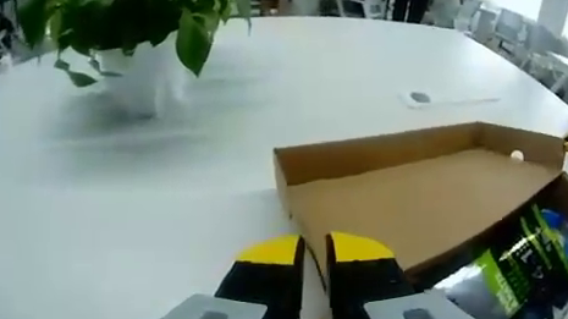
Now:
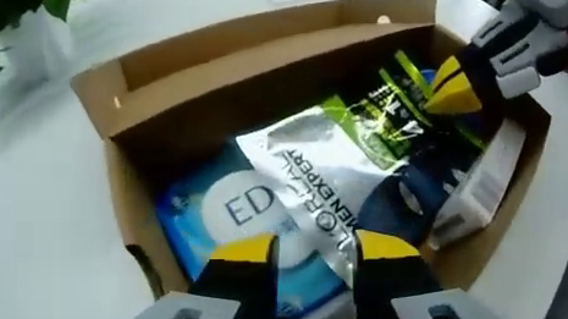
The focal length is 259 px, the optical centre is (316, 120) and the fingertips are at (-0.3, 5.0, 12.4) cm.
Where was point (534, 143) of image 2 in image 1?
out of view
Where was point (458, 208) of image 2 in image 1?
out of view
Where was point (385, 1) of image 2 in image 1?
[520, 137]
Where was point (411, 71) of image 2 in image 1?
[541, 221]
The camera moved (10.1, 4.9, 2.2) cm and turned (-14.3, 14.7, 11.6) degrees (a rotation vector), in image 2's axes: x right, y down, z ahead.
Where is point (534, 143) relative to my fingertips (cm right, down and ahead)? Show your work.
Match in image 1: out of view, so can't triangulate
Estimated depth ≈ 15.9 cm
Right of the camera ≈ 18.3 cm
Down from the camera ≈ 2.0 cm
From the fingertips = (right, down, depth) - fingertips = (18.3, 2.0, 15.9) - (-0.3, 5.0, 12.4) = (18.6, -3.0, 3.5) cm
Is that point where the fingertips would close? no
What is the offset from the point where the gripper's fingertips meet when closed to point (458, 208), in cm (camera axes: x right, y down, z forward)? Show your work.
Match in image 1: out of view, so can't triangulate
Estimated depth ≈ 13.5 cm
Right of the camera ≈ 8.7 cm
Down from the camera ≈ 5.4 cm
From the fingertips = (right, down, depth) - fingertips = (8.7, 5.4, 13.5) - (-0.3, 5.0, 12.4) = (9.0, 0.4, 1.1) cm
Is that point where the fingertips would close? no
